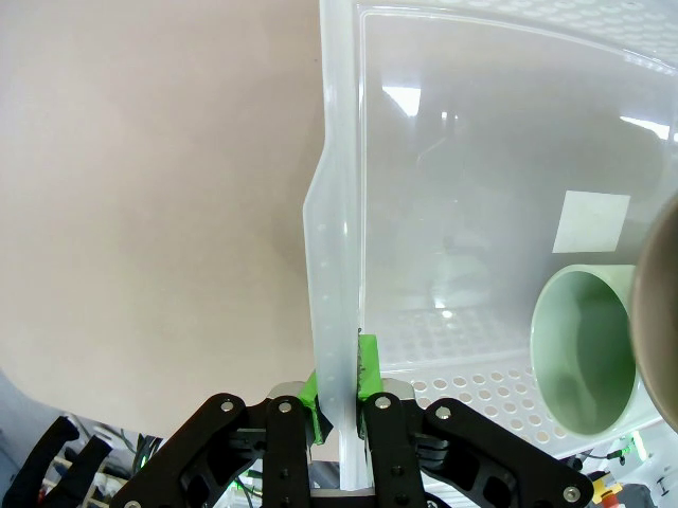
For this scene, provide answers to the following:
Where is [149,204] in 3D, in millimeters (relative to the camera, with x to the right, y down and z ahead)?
(-110, -31, 203)

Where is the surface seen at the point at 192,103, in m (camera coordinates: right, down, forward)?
(-0.074, -0.079, 0.175)

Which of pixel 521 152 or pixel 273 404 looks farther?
pixel 521 152

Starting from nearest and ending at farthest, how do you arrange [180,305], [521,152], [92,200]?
[521,152] < [92,200] < [180,305]

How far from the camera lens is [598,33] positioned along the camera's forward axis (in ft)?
0.45

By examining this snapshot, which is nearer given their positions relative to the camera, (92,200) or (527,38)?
(527,38)

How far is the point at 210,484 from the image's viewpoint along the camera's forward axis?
0.09 m

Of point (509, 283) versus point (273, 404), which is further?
point (509, 283)

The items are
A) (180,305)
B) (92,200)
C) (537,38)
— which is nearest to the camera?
(537,38)

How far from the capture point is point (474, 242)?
8.04 inches

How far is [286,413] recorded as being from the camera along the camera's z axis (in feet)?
0.33

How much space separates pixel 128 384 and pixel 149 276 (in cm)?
13.1

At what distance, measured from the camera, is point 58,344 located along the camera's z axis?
27.5cm

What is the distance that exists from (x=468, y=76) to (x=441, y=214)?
0.07 meters

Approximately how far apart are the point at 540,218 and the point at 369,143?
106mm

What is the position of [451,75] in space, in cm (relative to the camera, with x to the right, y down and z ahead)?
(5.3, -8.6, 16.1)

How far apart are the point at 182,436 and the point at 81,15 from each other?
0.716 feet

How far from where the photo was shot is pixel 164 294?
235 millimetres

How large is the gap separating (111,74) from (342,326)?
0.18m

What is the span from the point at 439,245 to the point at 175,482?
17.3 centimetres

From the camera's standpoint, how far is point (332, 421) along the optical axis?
117 mm

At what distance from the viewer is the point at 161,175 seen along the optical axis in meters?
0.19

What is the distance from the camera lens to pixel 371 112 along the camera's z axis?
17.1cm
